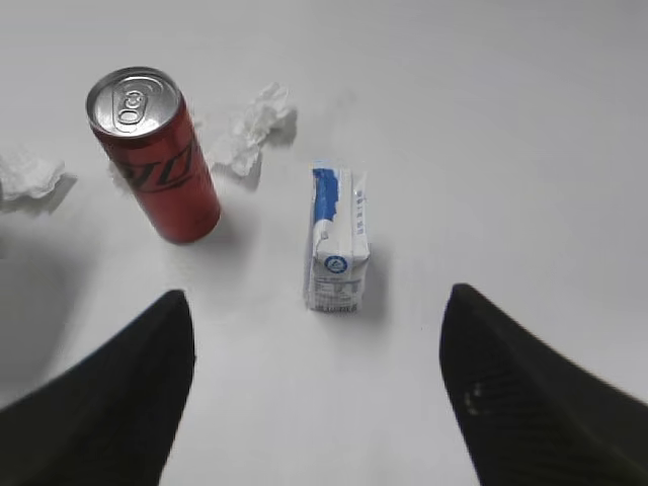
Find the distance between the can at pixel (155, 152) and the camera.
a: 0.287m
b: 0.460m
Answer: a: 0.287m
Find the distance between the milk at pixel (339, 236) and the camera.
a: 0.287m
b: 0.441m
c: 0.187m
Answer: a: 0.287m
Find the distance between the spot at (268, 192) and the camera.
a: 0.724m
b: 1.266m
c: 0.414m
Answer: c: 0.414m
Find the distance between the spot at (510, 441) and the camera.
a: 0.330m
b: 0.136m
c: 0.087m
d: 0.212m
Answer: c: 0.087m
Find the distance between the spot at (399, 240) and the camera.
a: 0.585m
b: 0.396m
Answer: b: 0.396m
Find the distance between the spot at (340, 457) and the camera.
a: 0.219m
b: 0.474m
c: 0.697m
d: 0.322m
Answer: d: 0.322m
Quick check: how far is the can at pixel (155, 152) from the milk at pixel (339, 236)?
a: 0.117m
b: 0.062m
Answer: a: 0.117m
